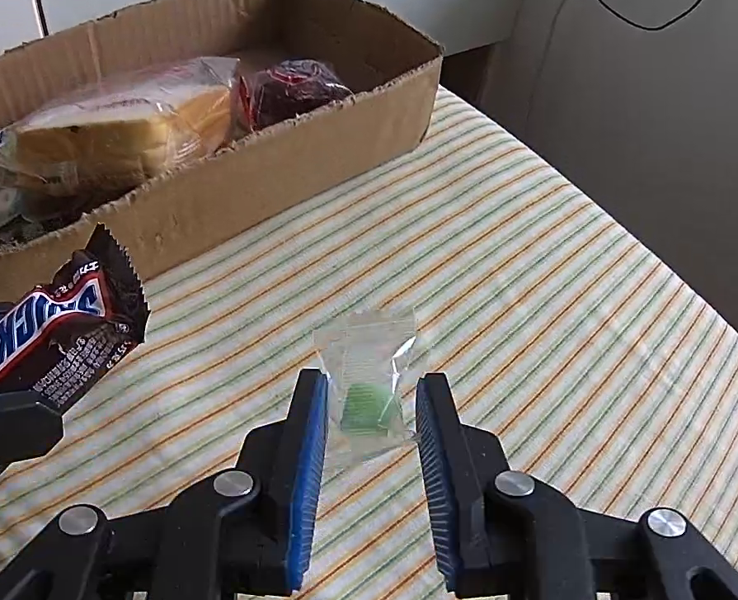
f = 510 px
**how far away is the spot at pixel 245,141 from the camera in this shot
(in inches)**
7.2 inches

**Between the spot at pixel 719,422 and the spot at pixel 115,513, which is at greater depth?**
the spot at pixel 719,422

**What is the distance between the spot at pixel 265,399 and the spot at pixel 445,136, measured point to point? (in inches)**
7.6 inches

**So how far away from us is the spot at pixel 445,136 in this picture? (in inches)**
11.7 inches

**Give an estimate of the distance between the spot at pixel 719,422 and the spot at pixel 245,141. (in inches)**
10.0 inches

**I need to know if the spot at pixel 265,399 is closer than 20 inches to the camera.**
yes

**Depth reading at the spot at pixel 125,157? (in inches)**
6.9 inches

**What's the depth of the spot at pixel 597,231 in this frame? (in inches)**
10.5 inches

